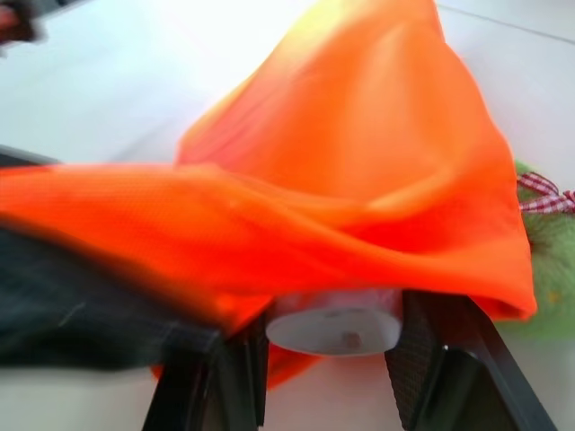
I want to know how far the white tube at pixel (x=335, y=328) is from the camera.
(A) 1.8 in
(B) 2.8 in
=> (B) 2.8 in
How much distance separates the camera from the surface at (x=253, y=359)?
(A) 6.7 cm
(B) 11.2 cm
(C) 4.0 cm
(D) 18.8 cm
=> (A) 6.7 cm
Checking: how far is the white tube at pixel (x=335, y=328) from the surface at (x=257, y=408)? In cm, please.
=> 2.3 cm
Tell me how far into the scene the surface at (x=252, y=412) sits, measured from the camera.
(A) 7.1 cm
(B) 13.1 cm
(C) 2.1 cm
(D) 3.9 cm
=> (A) 7.1 cm
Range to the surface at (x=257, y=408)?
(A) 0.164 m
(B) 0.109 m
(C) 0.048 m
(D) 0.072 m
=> (D) 0.072 m
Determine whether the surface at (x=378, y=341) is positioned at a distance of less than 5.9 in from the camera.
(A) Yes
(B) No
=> (A) Yes
